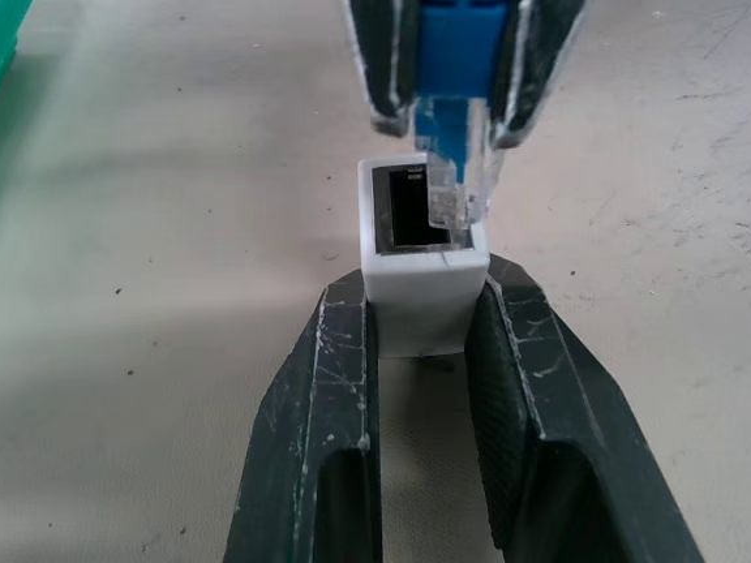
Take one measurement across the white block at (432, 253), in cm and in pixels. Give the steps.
Actual span ≈ 1.8 cm
Opposite edges: (361, 257), (488, 251)
Apparent span = √((488 − 361)² + (257 − 251)²) = 127 px
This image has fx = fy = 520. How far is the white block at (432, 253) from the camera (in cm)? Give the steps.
Depth = focal length × actual span / apparent span = 520 × 1.8 / 127 = 7.4 cm
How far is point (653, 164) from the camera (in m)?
0.115
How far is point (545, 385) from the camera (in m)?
0.063
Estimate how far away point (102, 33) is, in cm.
15.0
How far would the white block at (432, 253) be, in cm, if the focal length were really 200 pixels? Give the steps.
Depth = focal length × actual span / apparent span = 200 × 1.8 / 127 = 2.8 cm
